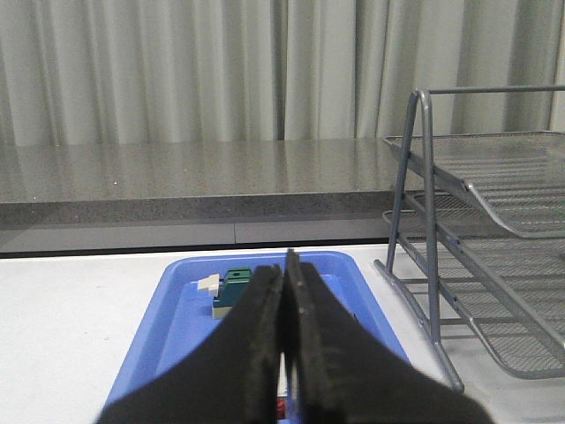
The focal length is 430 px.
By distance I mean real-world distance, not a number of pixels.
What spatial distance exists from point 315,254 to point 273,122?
2.421 feet

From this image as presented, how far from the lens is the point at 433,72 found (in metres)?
1.286

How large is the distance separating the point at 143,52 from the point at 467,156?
38.70 inches

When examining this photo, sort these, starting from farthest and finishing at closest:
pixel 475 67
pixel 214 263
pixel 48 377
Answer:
1. pixel 475 67
2. pixel 214 263
3. pixel 48 377

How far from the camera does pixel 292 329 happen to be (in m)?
0.098

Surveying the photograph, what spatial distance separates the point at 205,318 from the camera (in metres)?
0.520

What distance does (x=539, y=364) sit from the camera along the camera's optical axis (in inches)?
16.31

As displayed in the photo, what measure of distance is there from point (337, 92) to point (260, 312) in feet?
4.076

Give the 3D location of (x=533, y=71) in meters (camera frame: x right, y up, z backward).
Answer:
(0.749, 0.360, -1.307)

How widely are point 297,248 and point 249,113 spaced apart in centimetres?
68.6

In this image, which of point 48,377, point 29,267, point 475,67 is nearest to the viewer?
point 48,377

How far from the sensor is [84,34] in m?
1.236

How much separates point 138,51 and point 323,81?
0.545 m

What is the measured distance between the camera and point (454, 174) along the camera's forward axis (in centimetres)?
39.7

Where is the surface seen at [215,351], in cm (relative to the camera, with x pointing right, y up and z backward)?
(-1.1, -2.7, -7.4)

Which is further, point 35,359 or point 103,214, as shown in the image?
point 103,214

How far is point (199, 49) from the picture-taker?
1.255 m

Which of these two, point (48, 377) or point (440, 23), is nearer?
point (48, 377)

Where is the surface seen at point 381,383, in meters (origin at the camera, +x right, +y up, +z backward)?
(0.014, -0.028, -0.063)

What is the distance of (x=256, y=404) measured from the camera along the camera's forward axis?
0.204 feet

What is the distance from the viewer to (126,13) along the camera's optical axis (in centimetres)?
122.4

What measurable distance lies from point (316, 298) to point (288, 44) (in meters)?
1.240

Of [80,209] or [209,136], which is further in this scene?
[209,136]
